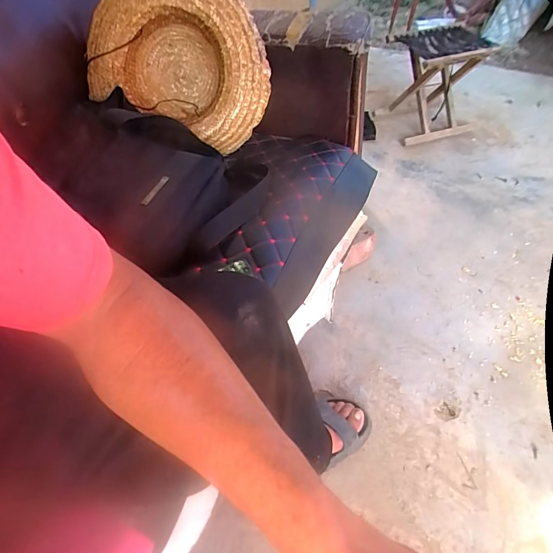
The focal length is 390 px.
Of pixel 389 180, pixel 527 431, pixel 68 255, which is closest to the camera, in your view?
pixel 68 255

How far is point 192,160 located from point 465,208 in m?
0.890

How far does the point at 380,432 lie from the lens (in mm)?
789

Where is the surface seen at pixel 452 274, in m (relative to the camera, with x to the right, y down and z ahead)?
(0.460, -0.005, 1.027)

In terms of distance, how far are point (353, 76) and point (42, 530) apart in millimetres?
811

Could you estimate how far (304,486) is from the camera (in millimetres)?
231

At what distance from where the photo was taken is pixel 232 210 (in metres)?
0.677

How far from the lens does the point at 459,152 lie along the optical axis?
139.1 cm

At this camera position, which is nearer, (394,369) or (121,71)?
(121,71)

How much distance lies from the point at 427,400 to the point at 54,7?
3.410ft

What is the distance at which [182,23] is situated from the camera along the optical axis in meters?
0.755

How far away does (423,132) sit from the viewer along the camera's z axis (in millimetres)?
1417

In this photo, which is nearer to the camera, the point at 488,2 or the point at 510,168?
the point at 510,168

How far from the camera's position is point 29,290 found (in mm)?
235

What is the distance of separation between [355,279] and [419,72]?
782mm

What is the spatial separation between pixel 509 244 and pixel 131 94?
1036mm

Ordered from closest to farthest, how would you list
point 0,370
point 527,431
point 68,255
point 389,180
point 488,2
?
1. point 68,255
2. point 0,370
3. point 527,431
4. point 389,180
5. point 488,2

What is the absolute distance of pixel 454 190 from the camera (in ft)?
4.127

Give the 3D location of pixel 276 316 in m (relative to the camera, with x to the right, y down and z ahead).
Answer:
(0.000, 0.039, 0.381)

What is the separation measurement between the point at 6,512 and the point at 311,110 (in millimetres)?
827

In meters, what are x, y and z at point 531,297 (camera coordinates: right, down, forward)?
(0.642, 0.053, 0.986)

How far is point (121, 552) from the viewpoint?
387mm
